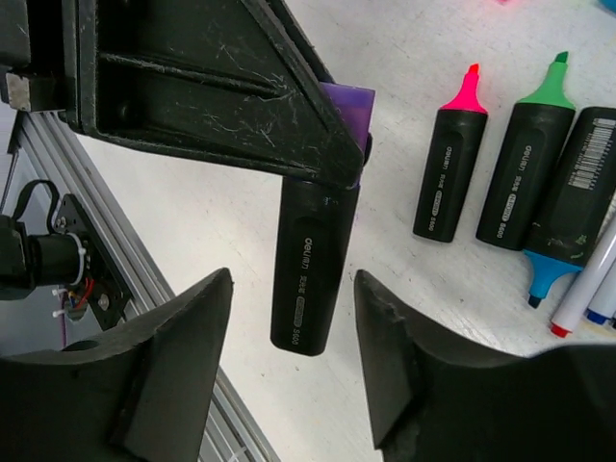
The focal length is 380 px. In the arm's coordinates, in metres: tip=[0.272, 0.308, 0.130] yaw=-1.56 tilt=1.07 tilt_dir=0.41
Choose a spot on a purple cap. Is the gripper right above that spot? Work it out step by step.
Purple cap: at (353, 101)
Going straight down, the gripper lands at: (292, 278)
Offset right in the picture ≈ 0.039 m
Offset up in the picture ≈ 0.055 m
Picture right, in the arm's axes = (cos(yaw), sin(yaw)) = (cos(-1.56), sin(-1.56)) = (0.011, -1.000)
Picture up, in the arm's axes = (-sin(yaw), cos(yaw)) = (1.000, 0.011)
Move = offset right × picture right + offset up × picture up = 0.039 × (0.011, -1.000) + 0.055 × (1.000, 0.011) = (0.055, -0.038) m
New position = tip + move = (0.272, 0.308) + (0.055, -0.038) = (0.327, 0.270) m
Distance to move = √(0.055² + (-0.038)²) = 0.067 m
Lined up (within 0.02 m)? 0.067 ≥ 0.02, so no
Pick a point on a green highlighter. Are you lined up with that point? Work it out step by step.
Green highlighter: at (542, 115)
Going straight down, the gripper lands at: (292, 278)
Offset right in the picture ≈ 0.081 m
Offset up in the picture ≈ 0.077 m
Picture right, in the arm's axes = (cos(yaw), sin(yaw)) = (cos(-1.56), sin(-1.56)) = (0.011, -1.000)
Picture up, in the arm's axes = (-sin(yaw), cos(yaw)) = (1.000, 0.011)
Move = offset right × picture right + offset up × picture up = 0.081 × (0.011, -1.000) + 0.077 × (1.000, 0.011) = (0.078, -0.080) m
New position = tip + move = (0.272, 0.308) + (0.078, -0.080) = (0.350, 0.228) m
Distance to move = √(0.078² + (-0.080)²) = 0.112 m
Lined up (within 0.02 m)? 0.112 ≥ 0.02, so no
